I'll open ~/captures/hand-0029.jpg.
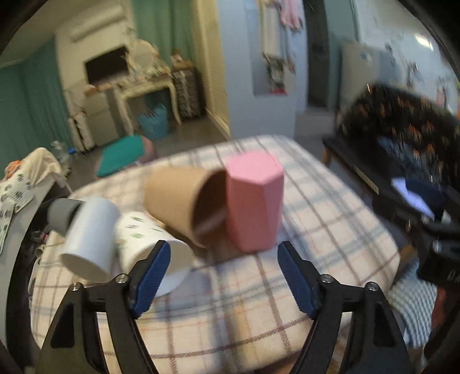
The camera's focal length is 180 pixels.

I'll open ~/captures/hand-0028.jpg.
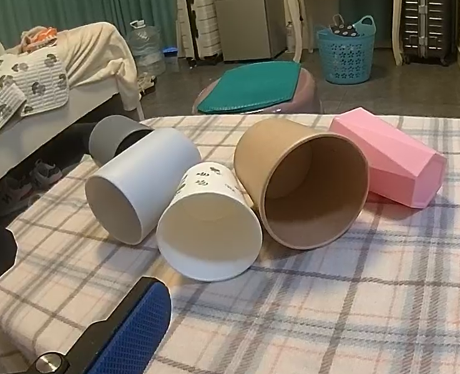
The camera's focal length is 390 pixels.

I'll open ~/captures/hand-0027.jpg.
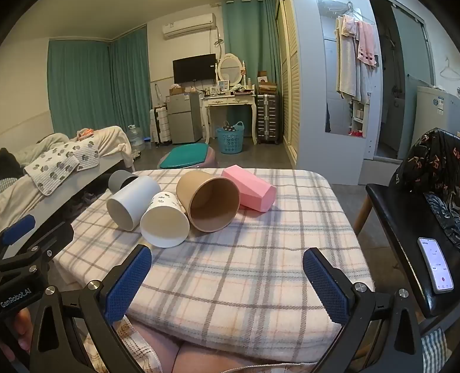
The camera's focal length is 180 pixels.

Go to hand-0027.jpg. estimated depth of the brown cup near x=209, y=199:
34.2 centimetres
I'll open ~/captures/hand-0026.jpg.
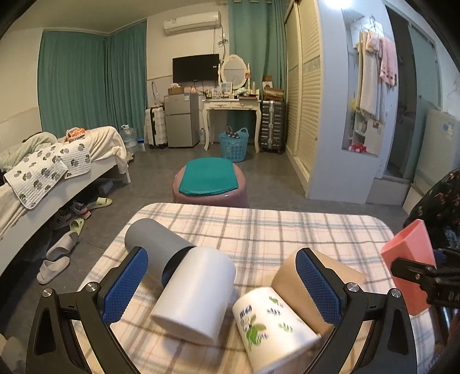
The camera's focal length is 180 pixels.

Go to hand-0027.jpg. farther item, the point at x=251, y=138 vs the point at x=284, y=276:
the point at x=251, y=138
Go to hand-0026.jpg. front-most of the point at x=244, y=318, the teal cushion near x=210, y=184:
the point at x=244, y=318
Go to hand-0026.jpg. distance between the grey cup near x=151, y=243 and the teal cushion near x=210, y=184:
37.5 centimetres
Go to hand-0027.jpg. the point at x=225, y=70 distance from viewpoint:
235.3 centimetres
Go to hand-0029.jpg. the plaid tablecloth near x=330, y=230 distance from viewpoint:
19.5 centimetres
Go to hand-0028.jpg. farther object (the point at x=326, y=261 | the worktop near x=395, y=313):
the point at x=326, y=261
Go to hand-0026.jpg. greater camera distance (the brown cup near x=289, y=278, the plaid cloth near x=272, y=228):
the plaid cloth
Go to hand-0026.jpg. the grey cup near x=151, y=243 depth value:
20.0 centimetres
